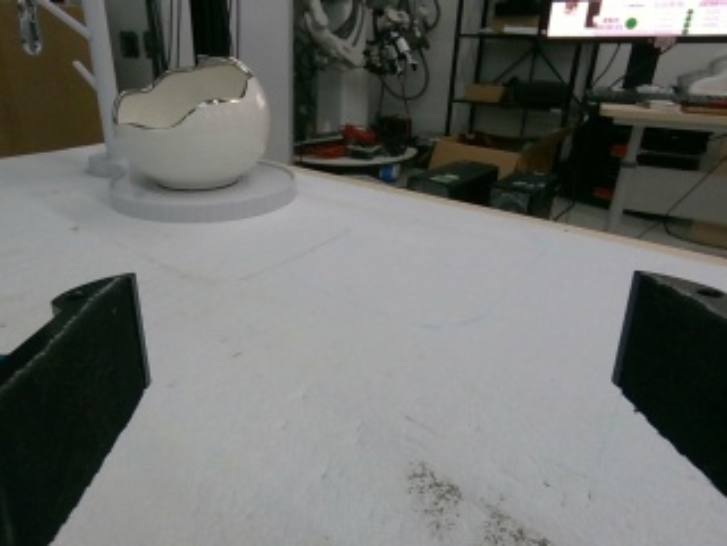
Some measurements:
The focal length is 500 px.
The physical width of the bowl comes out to 12.4 cm.
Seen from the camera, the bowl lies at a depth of 37.7 cm.
